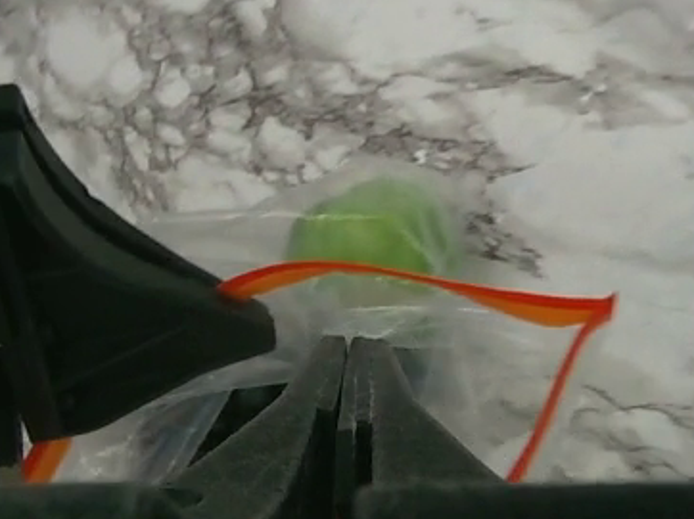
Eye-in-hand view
Prompt: Range to the surface at (269,213) in cm? Round it.
Response: 39 centimeters

Prompt: What's the depth of the surface at (119,4) in this frame in cm? Round it.
Response: 52 centimeters

Prompt: Tell me how far into the scene the surface at (160,180) sits, measured from the camera. Answer in cm. Round it.
Response: 44 centimeters

Prompt: Tell me the distance from the viewpoint to the surface at (633,169). Answer in cm. Round it.
Response: 34 centimeters

Prompt: From the camera's point of view, is the surface at (415,203) or the surface at (275,441) farther away?
Response: the surface at (415,203)

Prompt: depth of the surface at (263,234)
Answer in cm. Round it.
Response: 39 centimeters

Prompt: Can you estimate how far the surface at (119,4) is from the surface at (633,169) in cm? Round it.
Response: 36 centimeters

